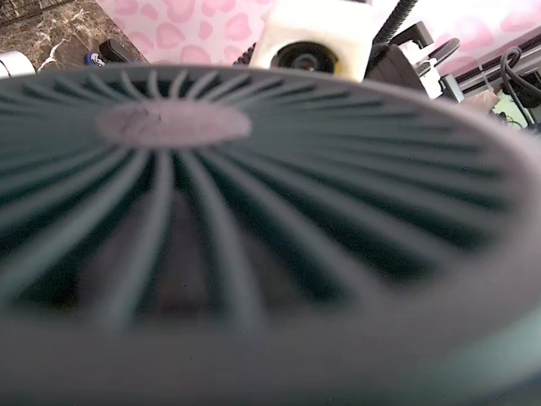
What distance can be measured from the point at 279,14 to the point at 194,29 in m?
0.713

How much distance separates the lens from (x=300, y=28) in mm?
117

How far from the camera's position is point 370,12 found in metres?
0.126

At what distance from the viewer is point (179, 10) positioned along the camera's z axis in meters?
0.725

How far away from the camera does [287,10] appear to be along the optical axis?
0.387 ft

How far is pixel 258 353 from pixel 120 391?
1.1 cm

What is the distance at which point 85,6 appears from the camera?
62.4 centimetres

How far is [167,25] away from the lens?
2.450 feet

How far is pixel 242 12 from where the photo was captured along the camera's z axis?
72.7 cm

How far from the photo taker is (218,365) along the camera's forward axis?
3.4cm

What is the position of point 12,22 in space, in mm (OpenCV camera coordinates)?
(-388, -256, 480)

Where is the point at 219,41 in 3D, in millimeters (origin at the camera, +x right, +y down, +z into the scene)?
(-105, -316, 769)

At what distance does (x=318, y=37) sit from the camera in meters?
0.119

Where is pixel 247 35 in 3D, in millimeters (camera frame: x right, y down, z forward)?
(-48, -318, 758)
